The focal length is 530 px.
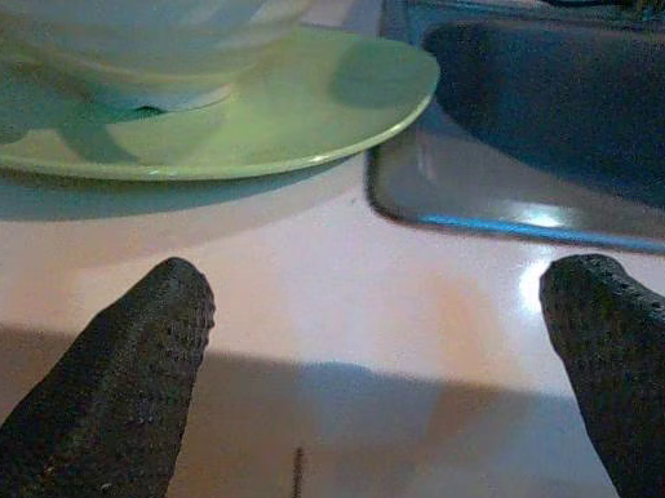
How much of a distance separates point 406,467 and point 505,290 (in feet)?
0.206

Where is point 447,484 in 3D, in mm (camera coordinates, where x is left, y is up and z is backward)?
(-37, -76, -168)

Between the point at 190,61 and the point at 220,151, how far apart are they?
3.6 cm

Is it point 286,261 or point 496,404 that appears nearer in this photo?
point 496,404

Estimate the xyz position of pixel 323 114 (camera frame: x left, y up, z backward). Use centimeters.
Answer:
(0.4, 6.2, -23.9)

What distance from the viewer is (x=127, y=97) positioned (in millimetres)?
213

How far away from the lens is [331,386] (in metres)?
0.137

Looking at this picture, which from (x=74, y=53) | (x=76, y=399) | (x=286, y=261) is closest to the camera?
(x=76, y=399)

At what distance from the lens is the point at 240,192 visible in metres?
0.188

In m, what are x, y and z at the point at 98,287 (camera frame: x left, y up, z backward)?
(0.066, -0.011, -0.146)

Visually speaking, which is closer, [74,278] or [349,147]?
[74,278]

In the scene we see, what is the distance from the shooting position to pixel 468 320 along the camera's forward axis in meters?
0.148

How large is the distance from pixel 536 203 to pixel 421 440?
0.105m

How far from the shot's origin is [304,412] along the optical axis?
14.5cm

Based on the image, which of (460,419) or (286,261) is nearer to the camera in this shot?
(460,419)

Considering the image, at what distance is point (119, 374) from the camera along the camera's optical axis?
67 mm

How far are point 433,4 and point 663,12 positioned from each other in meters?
0.258

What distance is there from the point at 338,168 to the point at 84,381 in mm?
155

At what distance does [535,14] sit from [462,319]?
0.462 m

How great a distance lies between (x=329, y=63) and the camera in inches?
11.60

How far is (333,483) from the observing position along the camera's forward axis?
176 mm

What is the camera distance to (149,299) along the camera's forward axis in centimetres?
8.2

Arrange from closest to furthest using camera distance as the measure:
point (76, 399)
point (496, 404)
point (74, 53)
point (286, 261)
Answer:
point (76, 399) < point (496, 404) < point (286, 261) < point (74, 53)
